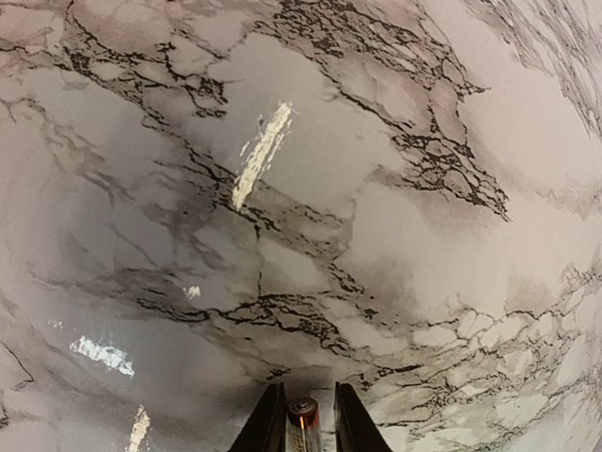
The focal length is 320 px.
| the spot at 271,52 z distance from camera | 8.3 centimetres |
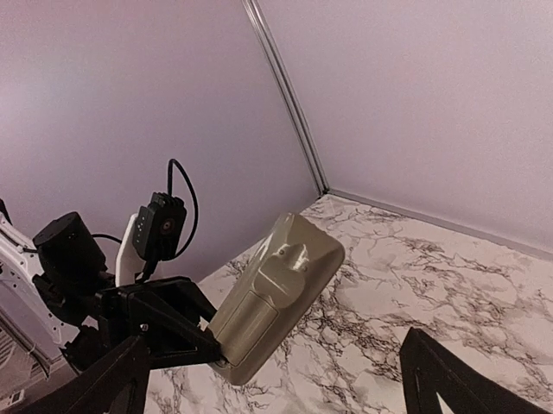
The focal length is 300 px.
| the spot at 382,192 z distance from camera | 73.5 centimetres |
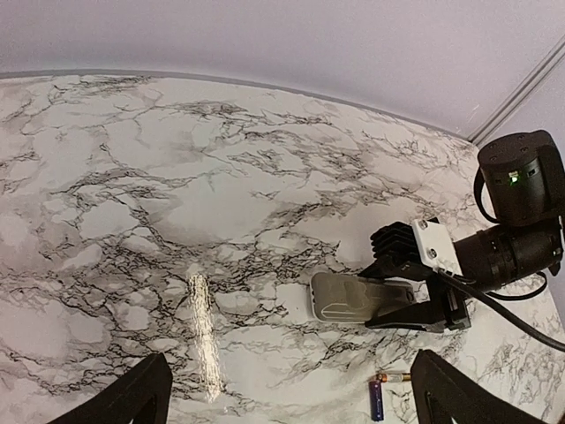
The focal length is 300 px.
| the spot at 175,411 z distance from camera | 18.8 centimetres |
